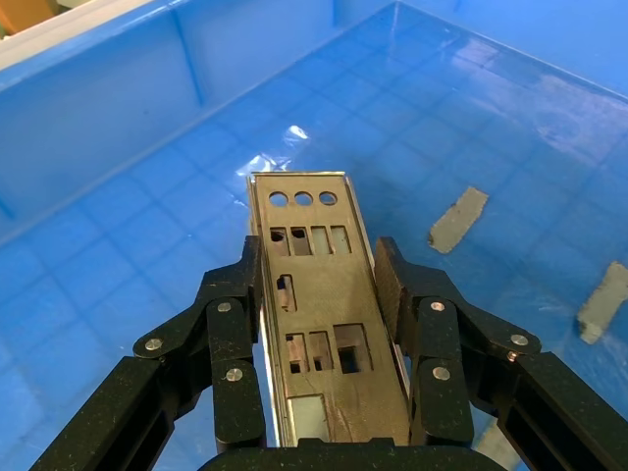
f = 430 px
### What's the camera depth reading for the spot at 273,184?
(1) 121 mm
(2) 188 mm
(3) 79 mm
2

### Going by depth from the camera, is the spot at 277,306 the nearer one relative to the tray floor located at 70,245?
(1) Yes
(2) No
1

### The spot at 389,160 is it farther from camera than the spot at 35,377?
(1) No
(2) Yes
2

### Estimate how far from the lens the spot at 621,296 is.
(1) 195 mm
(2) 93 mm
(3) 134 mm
1

